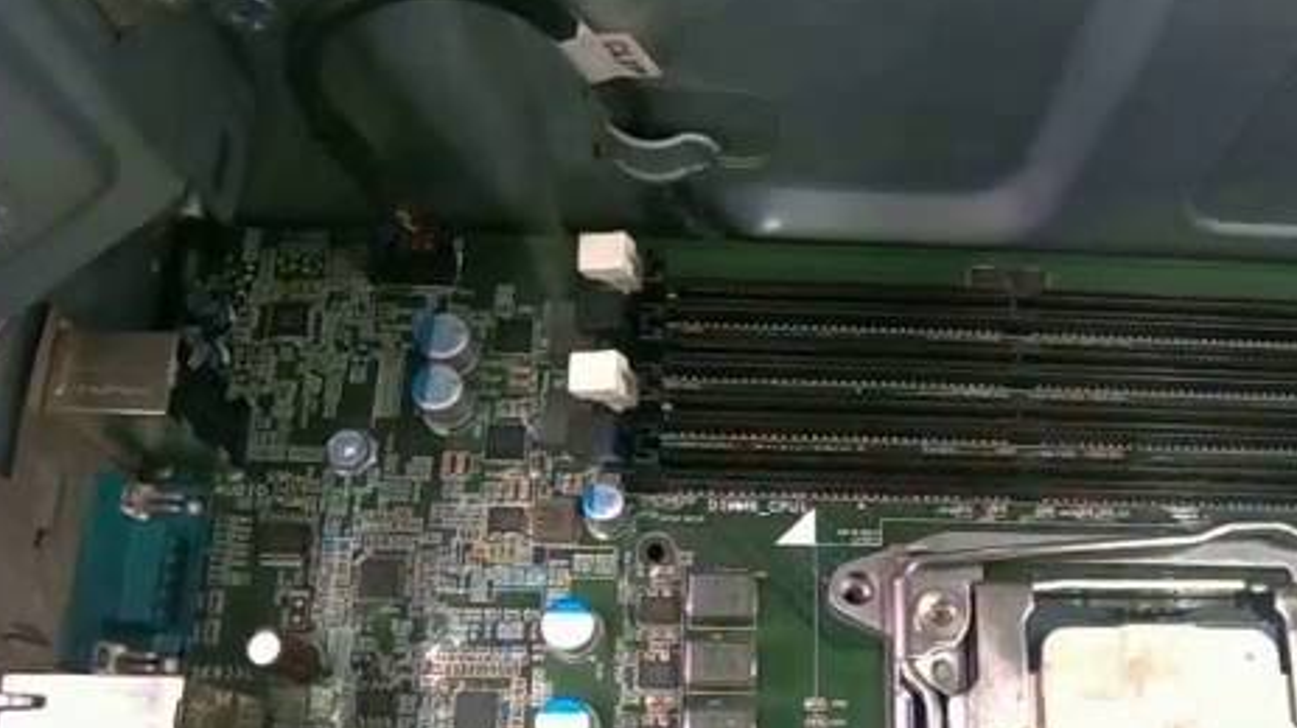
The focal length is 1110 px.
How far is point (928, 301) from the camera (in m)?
0.194
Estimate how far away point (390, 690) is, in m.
0.172
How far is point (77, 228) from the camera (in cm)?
13.1
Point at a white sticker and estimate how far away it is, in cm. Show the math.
Location: (606, 57)
Edges: (567, 54), (648, 54)
Span in the image = 648 − 567 = 81 px
Real span ≈ 1.1 cm
Depth = focal length × real span / span in the image = 1110 × 1.1 / 81 = 15.1 cm
